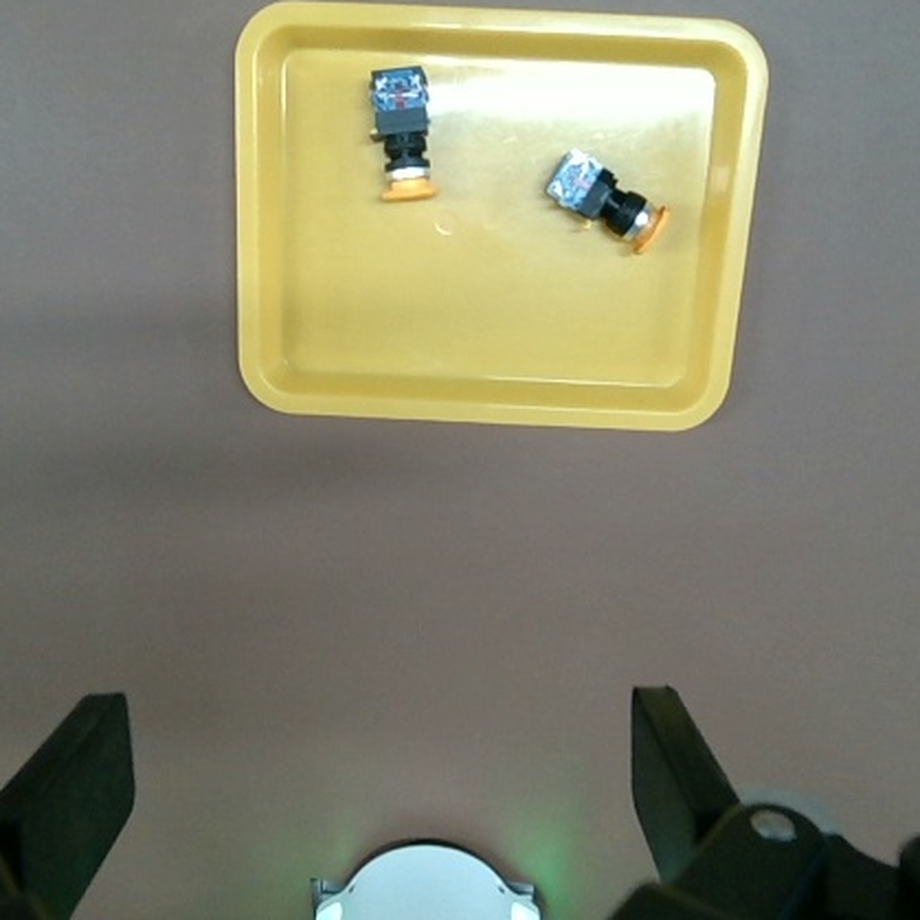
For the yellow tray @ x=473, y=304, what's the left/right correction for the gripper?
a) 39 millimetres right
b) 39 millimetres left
a

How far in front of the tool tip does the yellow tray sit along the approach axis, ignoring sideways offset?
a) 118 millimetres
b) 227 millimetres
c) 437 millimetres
c

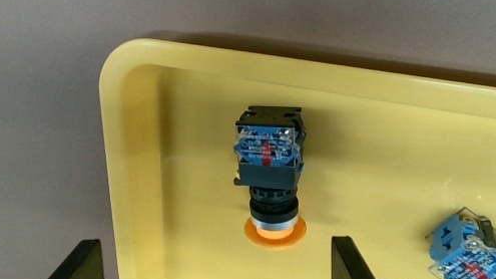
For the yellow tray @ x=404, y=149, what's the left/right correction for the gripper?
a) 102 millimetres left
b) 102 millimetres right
b

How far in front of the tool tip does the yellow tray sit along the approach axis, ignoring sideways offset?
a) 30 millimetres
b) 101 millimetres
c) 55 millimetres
c

